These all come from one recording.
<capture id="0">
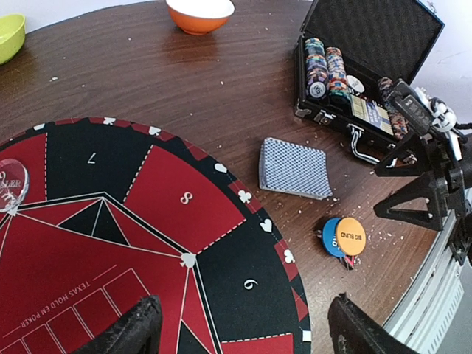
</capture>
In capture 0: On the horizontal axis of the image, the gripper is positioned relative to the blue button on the left.
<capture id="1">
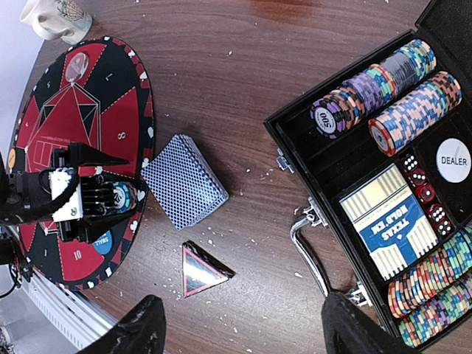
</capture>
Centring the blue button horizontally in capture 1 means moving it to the right.
